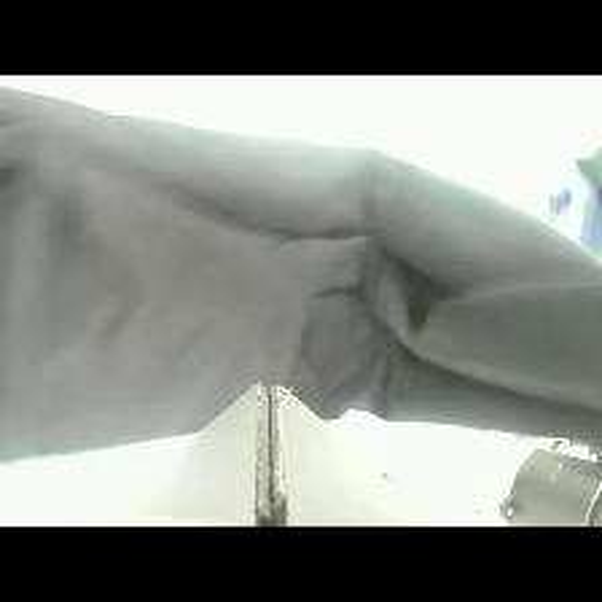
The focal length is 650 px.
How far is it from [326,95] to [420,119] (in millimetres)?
92

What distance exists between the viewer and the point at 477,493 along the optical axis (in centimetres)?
56.6

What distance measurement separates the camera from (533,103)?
0.542 m

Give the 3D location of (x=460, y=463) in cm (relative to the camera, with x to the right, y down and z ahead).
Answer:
(15.2, 12.8, 54.4)

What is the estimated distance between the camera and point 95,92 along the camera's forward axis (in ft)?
0.982

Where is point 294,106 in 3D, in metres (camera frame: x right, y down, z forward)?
(0.008, -0.121, 0.379)

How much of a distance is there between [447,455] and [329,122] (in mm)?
289

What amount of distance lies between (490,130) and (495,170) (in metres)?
0.033

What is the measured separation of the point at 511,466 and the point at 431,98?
34.4cm

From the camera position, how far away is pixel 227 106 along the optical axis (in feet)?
1.146

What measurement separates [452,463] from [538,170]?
10.34 inches

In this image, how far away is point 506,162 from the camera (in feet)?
1.732

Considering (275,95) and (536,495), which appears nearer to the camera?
(275,95)

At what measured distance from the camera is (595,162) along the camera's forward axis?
0.613 meters

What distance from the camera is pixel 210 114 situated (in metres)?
0.343

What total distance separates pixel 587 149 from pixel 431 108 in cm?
23.7

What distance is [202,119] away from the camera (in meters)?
0.340

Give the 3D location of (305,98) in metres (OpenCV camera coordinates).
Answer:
(0.014, -0.127, 0.383)

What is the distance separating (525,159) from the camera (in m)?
0.545
